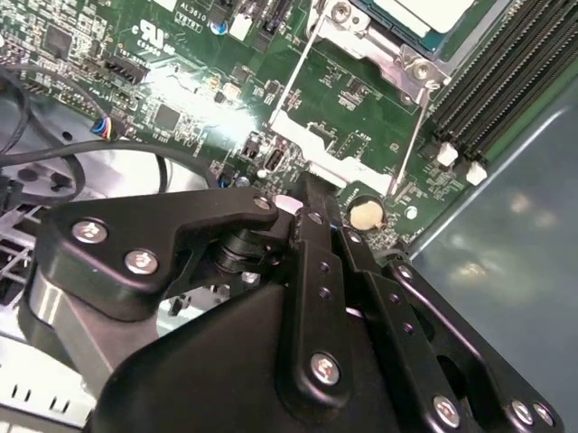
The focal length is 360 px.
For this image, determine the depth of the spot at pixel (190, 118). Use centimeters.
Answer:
Approx. 18.9 cm
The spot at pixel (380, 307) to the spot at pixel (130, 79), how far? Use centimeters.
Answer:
Approx. 15.8 cm
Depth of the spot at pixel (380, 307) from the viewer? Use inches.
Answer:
Approx. 3.5 in
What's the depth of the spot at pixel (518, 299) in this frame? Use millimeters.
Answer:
Approx. 231 mm
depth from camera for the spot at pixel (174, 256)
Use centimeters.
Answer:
Approx. 7.6 cm
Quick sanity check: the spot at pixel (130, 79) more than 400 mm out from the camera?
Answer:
No
